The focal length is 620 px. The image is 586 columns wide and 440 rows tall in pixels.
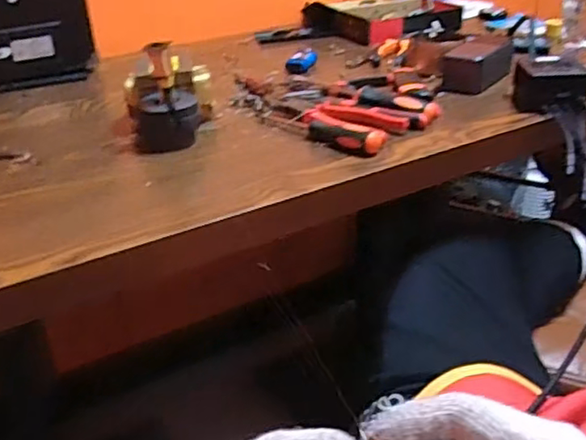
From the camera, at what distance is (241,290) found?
133.6 cm

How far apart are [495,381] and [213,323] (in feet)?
2.762

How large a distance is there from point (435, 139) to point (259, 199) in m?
0.224

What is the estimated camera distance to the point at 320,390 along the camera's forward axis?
4.558 feet

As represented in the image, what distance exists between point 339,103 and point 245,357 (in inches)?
30.45

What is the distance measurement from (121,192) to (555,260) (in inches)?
23.35

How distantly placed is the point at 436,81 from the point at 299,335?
707 mm

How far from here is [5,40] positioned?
2.914ft

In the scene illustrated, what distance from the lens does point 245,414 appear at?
4.490 ft

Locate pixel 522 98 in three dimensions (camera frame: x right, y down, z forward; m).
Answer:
(0.278, -0.147, 0.760)

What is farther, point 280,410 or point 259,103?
point 280,410

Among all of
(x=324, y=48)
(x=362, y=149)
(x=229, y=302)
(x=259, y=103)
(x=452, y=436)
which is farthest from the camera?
(x=229, y=302)

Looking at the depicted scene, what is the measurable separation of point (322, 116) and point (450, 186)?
2.003ft

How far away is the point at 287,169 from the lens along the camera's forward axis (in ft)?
2.093

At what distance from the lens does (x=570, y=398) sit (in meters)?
0.510

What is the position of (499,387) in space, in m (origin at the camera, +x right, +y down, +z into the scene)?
(0.185, 0.150, 0.563)

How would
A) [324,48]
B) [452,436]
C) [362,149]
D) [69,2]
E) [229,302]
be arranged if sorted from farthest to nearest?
[229,302], [324,48], [69,2], [362,149], [452,436]

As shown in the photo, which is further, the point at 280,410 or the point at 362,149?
the point at 280,410

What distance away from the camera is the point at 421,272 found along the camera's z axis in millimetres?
707

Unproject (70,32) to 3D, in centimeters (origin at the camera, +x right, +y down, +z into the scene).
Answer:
(-34.2, -28.8, 93.6)

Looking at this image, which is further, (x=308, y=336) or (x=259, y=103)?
(x=308, y=336)

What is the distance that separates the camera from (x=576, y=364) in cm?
79.7

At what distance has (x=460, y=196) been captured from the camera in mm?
1245
